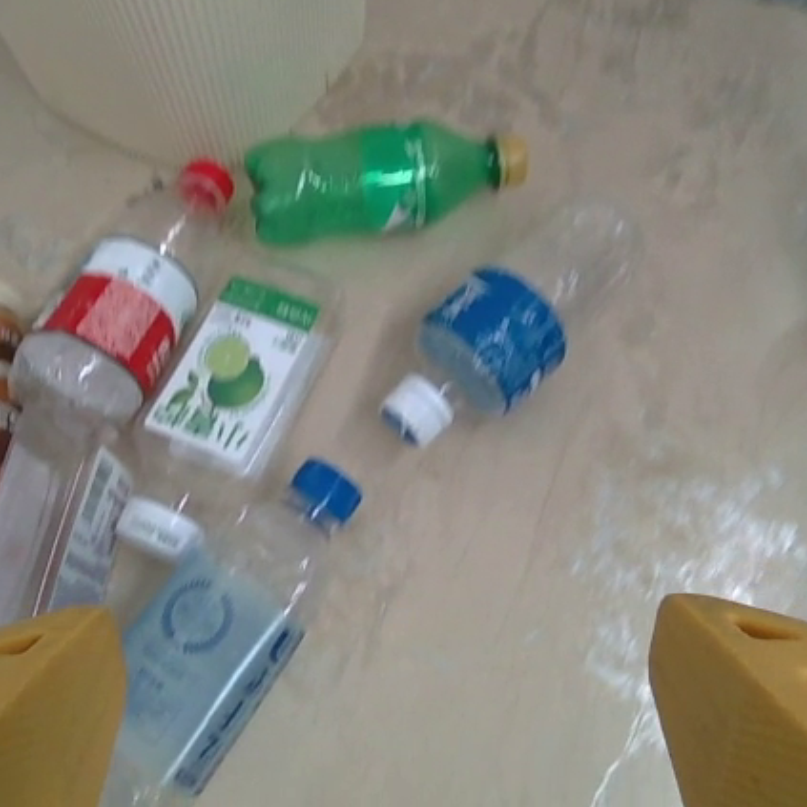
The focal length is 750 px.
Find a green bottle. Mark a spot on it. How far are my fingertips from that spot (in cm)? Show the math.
Where the fingertips would meet: pixel (380, 630), depth ≈ 9.4 cm
Green bottle: pixel (372, 180), depth ≈ 40.8 cm
Ahead = object depth - fingertip depth = 40.8 - 9.4 = 31.4 cm
Right of the fingertips ≈ -0.1 cm
Down from the fingertips ≈ -13.2 cm
Total distance = sqrt(ahead^2 + right^2 + down^2) = sqrt(31.4^2 + (-0.1)^2 + (-13.2)^2) = 34.1 cm
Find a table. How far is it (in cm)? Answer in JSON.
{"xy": [630, 479], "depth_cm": 37.7}
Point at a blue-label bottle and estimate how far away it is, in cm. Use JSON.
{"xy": [506, 336], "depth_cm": 34.7}
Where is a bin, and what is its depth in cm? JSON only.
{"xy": [172, 2], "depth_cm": 37.5}
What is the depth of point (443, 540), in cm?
36.3
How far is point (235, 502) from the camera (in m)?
0.372
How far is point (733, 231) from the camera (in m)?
0.450
